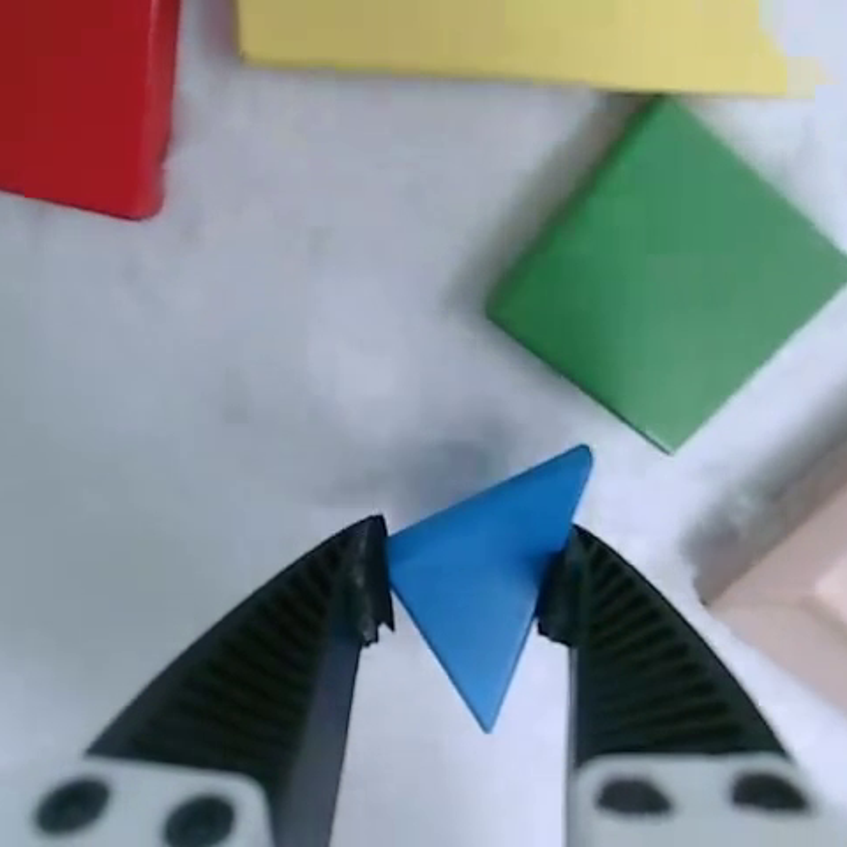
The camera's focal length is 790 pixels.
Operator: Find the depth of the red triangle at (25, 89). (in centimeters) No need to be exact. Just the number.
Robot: 10
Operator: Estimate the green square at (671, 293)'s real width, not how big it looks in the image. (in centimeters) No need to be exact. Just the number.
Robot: 4
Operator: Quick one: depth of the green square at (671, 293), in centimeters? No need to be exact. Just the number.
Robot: 11
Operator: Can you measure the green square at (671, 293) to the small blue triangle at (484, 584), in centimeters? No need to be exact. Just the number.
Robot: 5
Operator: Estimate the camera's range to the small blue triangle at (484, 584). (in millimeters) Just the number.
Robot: 118
